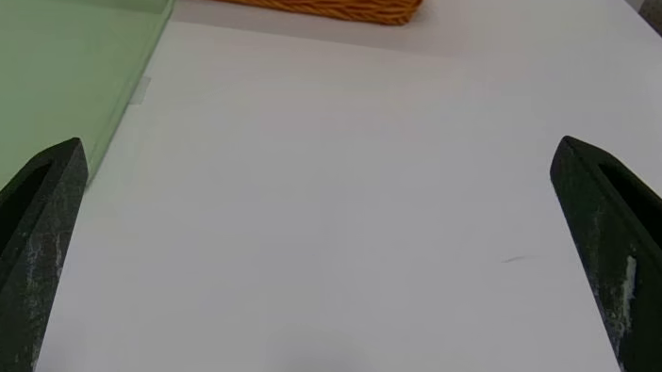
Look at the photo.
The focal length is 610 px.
closer to camera (point (470, 290) vs point (288, 149)): point (470, 290)
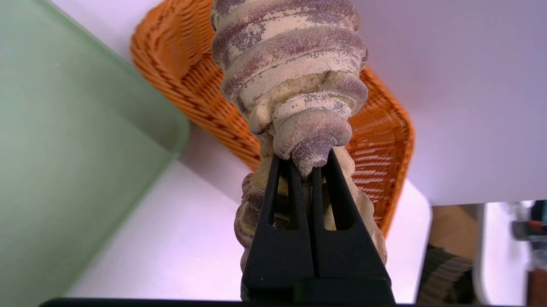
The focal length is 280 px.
closer to camera (point (44, 19) vs point (534, 108)): point (44, 19)
